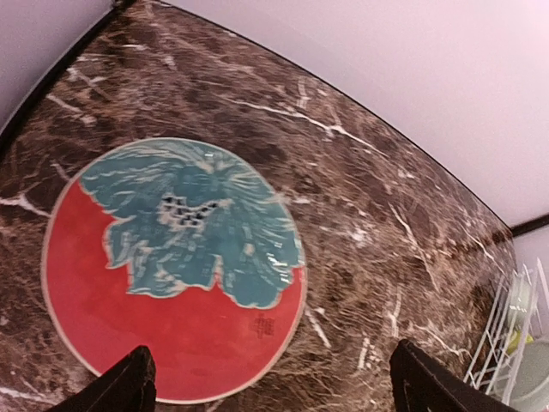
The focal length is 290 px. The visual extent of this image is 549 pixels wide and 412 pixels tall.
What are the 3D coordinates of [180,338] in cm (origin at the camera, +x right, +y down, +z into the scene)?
(-6.6, 10.0, 20.2)

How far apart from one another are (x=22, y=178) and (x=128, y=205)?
111 millimetres

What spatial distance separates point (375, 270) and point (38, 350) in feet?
1.206

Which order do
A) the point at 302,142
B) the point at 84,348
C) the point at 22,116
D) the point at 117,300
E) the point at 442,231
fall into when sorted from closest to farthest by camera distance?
the point at 84,348
the point at 117,300
the point at 22,116
the point at 302,142
the point at 442,231

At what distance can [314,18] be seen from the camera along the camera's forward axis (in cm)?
37.0

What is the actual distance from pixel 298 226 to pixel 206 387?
18.9cm

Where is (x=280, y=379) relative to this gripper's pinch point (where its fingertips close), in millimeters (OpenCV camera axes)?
(10, 109, 154)

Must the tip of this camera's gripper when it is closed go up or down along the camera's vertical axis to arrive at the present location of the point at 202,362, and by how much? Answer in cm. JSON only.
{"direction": "down", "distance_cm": 6.4}

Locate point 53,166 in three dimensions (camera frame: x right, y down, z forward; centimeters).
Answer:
(-19.3, -3.6, 21.6)

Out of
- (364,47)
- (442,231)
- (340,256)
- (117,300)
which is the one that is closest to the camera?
(117,300)

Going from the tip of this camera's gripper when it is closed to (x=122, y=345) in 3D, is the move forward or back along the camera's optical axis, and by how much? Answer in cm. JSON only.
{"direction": "forward", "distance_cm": 8.4}

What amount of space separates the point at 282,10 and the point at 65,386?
51.0 centimetres

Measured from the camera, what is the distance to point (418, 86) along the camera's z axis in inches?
16.98

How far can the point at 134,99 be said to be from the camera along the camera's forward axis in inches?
10.87

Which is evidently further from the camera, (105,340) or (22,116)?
(22,116)

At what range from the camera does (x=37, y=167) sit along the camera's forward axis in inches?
8.17

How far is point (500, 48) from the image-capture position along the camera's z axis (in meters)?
0.315

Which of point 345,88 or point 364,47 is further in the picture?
point 345,88

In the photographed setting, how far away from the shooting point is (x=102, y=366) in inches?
6.20

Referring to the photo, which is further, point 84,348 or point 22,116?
point 22,116

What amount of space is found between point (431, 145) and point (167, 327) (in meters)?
0.581

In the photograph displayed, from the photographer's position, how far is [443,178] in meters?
0.532

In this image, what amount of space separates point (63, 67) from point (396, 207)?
479 mm

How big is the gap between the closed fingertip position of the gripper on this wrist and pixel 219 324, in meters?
0.139

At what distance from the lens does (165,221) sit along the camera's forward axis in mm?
230

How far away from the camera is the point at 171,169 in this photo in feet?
0.790

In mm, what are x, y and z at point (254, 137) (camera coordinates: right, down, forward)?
(-15, -79, 332)
